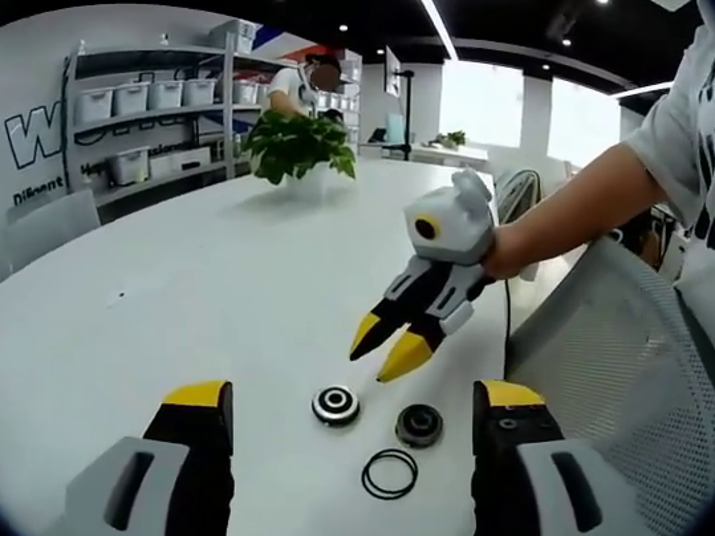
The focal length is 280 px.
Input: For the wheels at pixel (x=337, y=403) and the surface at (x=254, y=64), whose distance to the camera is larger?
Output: the surface at (x=254, y=64)
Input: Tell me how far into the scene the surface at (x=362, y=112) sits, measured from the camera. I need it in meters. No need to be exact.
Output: 5.10 m
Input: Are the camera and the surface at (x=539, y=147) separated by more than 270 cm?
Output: yes
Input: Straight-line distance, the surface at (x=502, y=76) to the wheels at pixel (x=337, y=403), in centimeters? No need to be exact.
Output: 596 cm
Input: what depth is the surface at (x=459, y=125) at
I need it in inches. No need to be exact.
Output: 185 in
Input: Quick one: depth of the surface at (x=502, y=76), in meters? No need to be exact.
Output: 3.93 m
